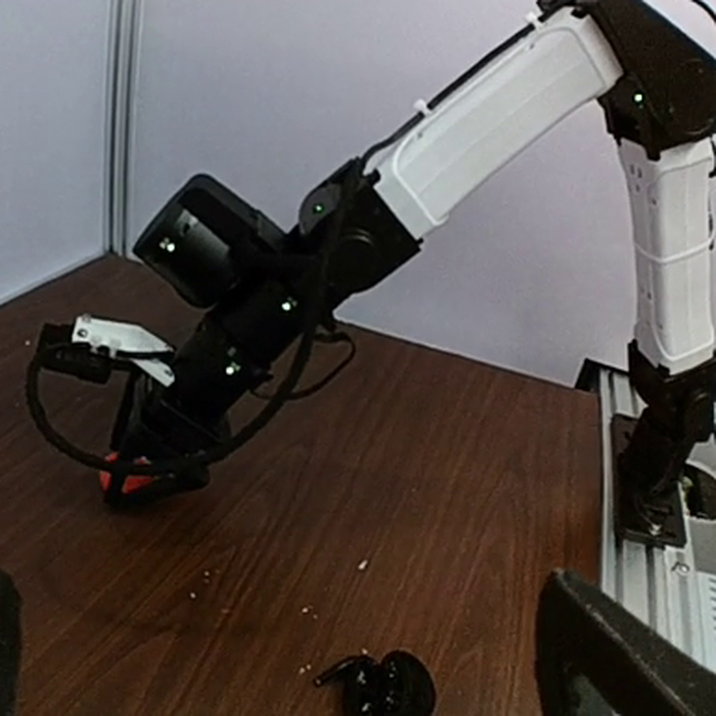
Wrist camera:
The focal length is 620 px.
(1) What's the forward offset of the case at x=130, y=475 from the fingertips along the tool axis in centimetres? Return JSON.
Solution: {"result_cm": 27.7}
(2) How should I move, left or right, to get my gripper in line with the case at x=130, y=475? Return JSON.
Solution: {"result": "left"}
